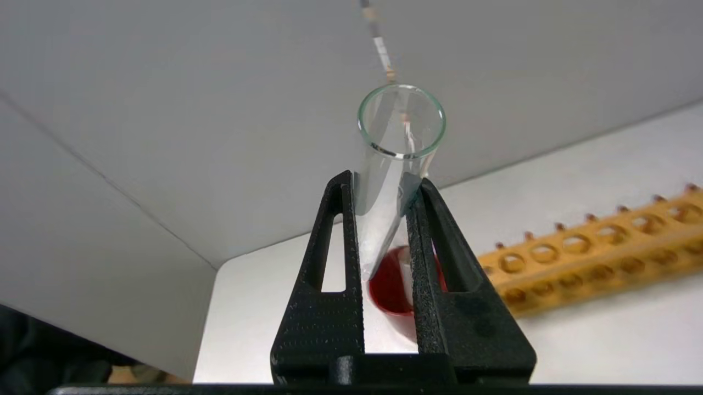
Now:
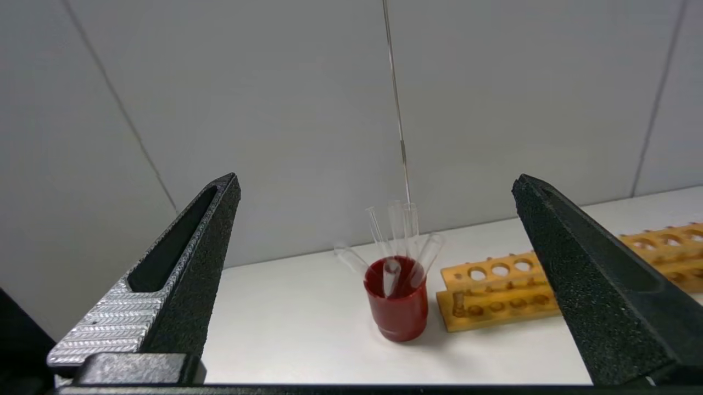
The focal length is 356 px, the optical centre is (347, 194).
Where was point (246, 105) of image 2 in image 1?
[178, 83]
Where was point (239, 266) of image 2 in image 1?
[244, 255]
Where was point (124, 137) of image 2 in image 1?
[56, 153]
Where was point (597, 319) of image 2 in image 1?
on the gripper
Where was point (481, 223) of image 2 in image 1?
[514, 164]
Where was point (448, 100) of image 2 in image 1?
[448, 15]
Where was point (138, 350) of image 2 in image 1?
on the gripper
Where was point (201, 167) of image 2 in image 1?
[158, 167]
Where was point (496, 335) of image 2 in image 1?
[544, 326]
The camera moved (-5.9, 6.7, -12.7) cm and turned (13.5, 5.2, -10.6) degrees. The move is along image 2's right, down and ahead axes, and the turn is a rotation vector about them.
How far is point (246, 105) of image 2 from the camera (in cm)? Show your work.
Match in image 1: (178, 83)
Lens distortion: small
Without the rotation = (178, 83) rotated by (-13.5, -5.2, 10.6) degrees = (163, 136)
Shift in x = 163 - 246 = -83 px
Pixels from centre = 163 - 347 = -184 px
Depth = (focal length * move right - pixels from centre * move ahead) / shift = (356 * (-5.9) - (-184) * (-12.7)) / (-83) = (-2100.4 - 2336.8) / (-83) = -4437.2 / (-83) = 53.5 cm
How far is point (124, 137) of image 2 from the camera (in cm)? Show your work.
Match in image 1: (56, 153)
Lens distortion: small
Without the rotation = (56, 153) rotated by (-13.5, -5.2, 10.6) degrees = (10, 177)
Shift in x = 10 - 124 = -114 px
Pixels from centre = 10 - 347 = -337 px
Depth = (focal length * move right - pixels from centre * move ahead) / shift = (356 * (-5.9) - (-337) * (-12.7)) / (-114) = (-2100.4 - 4279.9) / (-114) = -6380.3 / (-114) = 56.0 cm
